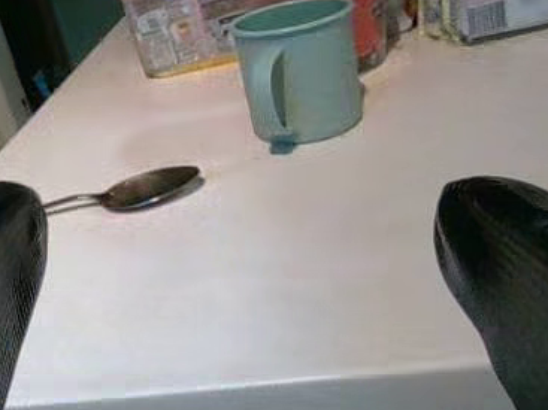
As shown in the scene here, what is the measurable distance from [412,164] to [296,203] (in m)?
0.07

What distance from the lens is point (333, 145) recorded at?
38.6 centimetres

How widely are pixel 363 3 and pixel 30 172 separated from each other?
0.28 meters

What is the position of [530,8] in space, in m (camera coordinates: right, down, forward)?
(0.196, -0.152, 0.482)

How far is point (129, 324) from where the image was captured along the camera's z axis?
0.863 ft

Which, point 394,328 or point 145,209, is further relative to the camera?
point 145,209

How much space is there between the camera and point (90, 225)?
34.9 centimetres

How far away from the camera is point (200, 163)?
0.40m

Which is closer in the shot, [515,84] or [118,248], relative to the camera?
[118,248]

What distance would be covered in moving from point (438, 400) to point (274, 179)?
16.9 centimetres

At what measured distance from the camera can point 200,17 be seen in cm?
57.4

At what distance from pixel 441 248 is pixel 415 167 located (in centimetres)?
24.3

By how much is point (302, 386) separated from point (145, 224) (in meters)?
0.15

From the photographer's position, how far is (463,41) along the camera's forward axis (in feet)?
1.64

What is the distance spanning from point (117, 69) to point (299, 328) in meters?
0.51

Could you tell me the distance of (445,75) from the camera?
1.488 ft

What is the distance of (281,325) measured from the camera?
9.74 inches

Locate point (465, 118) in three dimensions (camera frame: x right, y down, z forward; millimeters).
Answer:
(116, -54, 386)

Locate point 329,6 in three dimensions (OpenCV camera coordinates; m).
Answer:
(0.036, -0.133, 0.405)

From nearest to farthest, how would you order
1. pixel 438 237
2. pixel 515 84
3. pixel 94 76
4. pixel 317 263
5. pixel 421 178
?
1. pixel 438 237
2. pixel 317 263
3. pixel 421 178
4. pixel 515 84
5. pixel 94 76

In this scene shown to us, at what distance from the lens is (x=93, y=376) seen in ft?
0.78

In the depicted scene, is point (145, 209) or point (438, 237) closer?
point (438, 237)

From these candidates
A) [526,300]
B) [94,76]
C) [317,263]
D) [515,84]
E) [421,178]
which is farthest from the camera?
[94,76]
